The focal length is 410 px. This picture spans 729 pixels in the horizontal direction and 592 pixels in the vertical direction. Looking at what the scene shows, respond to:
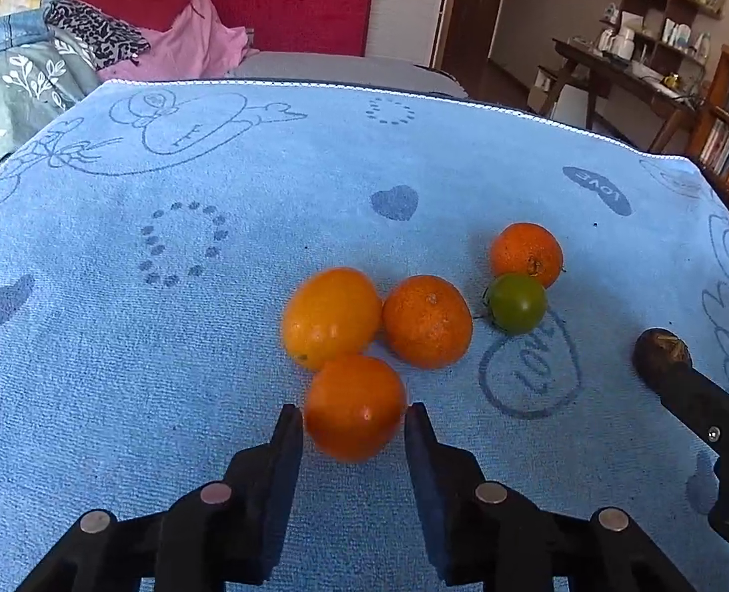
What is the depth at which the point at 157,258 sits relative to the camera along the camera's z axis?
0.19 metres

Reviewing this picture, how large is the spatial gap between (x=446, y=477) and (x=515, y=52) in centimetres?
488.8

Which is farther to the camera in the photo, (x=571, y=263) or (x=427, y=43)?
(x=427, y=43)

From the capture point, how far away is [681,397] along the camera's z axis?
112 mm

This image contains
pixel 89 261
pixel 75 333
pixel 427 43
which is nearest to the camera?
pixel 75 333

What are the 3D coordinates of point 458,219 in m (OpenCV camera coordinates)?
(0.060, -0.049, 0.253)

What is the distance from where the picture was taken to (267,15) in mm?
2323

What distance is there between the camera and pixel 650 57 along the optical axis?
1.54 meters

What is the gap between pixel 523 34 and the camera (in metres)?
3.54

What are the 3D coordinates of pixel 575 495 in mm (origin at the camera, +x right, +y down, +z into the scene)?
(89, 82, 140)

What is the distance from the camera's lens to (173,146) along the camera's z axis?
0.27 meters

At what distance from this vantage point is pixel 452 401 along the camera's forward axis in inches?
6.51

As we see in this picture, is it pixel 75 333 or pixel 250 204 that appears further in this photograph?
pixel 250 204

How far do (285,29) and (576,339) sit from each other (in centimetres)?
298.2

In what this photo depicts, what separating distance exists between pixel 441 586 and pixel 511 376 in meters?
0.10

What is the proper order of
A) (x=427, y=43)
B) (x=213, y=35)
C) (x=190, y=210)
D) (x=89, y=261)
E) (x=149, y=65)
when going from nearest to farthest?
(x=89, y=261), (x=190, y=210), (x=149, y=65), (x=213, y=35), (x=427, y=43)

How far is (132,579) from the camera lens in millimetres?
52

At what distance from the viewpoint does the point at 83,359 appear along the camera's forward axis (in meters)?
0.15

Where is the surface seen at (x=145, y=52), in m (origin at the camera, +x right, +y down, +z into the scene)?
(-0.625, -0.715, 0.913)

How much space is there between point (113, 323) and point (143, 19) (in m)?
1.53

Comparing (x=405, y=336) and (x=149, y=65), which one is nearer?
(x=405, y=336)

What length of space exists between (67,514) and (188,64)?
1.48m

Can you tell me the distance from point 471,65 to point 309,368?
189.95 inches
